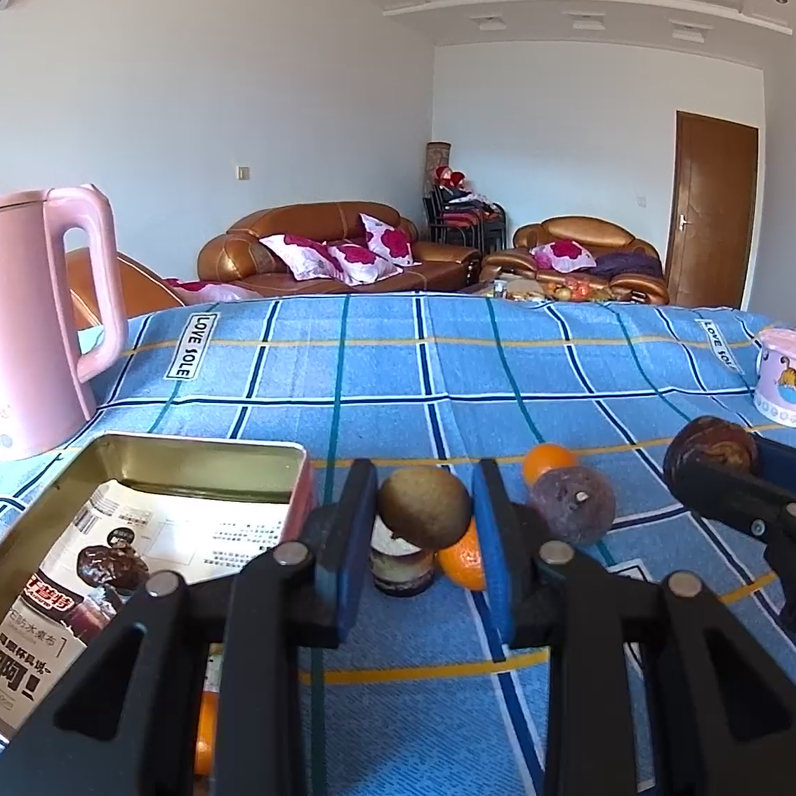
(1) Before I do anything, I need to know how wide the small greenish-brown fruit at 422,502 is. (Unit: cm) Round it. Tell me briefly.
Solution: I'd put it at 3 cm.
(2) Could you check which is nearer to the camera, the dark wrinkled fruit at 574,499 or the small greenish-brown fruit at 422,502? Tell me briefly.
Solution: The small greenish-brown fruit is nearer.
